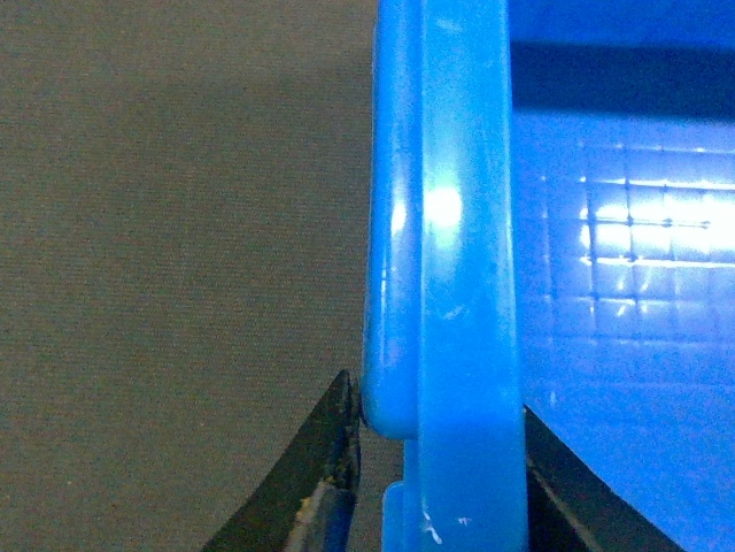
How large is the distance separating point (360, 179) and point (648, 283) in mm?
161

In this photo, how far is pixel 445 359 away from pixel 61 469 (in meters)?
0.23

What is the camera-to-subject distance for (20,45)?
0.27 m

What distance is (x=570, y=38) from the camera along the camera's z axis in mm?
263

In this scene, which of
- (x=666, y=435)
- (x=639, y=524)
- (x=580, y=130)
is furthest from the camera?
(x=580, y=130)

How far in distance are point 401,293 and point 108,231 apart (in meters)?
0.23

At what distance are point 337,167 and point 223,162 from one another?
0.06 meters

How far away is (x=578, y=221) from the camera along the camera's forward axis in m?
0.25

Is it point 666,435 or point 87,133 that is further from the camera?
point 87,133

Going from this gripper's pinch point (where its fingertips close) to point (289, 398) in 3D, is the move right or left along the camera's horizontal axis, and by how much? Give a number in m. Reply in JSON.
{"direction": "left", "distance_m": 0.052}

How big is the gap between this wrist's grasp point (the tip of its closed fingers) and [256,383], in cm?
14.9

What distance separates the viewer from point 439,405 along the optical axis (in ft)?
0.22

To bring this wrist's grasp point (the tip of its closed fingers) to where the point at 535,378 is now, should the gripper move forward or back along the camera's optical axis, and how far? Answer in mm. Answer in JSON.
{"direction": "forward", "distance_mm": 126}

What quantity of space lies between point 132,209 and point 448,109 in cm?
22.4

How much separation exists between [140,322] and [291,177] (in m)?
0.11

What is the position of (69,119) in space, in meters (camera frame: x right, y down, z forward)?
(-0.173, -0.095, 0.260)

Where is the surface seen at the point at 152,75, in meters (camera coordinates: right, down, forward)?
(-0.131, -0.123, 0.268)

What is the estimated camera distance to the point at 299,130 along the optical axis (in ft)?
0.86

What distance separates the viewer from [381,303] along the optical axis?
0.235ft

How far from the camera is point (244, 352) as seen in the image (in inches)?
9.15

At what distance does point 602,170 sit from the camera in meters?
0.25

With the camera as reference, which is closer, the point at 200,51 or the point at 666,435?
the point at 666,435

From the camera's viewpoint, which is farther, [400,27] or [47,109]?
[47,109]

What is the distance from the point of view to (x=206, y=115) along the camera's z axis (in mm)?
262

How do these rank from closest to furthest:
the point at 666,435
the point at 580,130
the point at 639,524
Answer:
1. the point at 639,524
2. the point at 666,435
3. the point at 580,130

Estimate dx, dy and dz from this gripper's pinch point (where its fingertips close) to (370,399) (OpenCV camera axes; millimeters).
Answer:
(-10, -5, -28)

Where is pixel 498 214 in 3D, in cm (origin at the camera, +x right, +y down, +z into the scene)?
(1.8, -1.1, 7.0)
